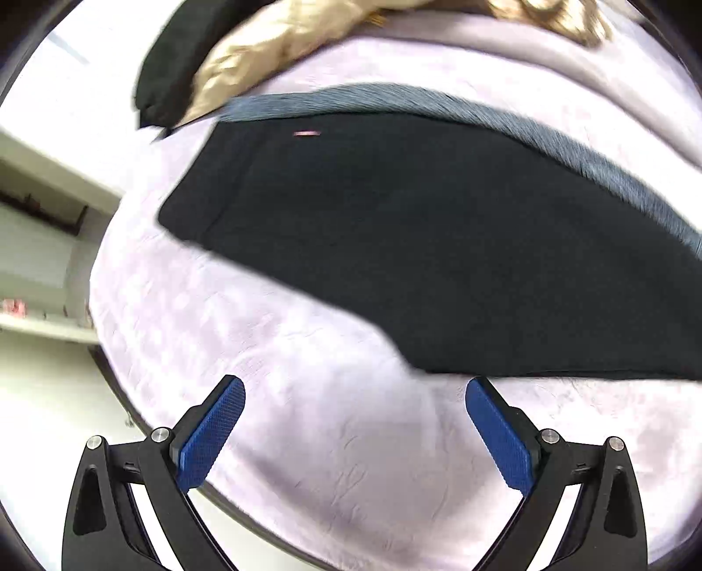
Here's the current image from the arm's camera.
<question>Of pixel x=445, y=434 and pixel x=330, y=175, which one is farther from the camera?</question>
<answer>pixel x=330, y=175</answer>
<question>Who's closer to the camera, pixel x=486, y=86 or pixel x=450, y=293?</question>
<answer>pixel x=450, y=293</answer>
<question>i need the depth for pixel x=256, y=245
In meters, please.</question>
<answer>0.19</answer>
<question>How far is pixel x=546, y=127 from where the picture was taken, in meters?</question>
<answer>0.15</answer>
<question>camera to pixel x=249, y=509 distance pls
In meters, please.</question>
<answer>0.15</answer>
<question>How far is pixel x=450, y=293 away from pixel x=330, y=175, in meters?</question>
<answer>0.11</answer>
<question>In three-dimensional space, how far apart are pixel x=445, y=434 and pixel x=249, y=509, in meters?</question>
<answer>0.16</answer>
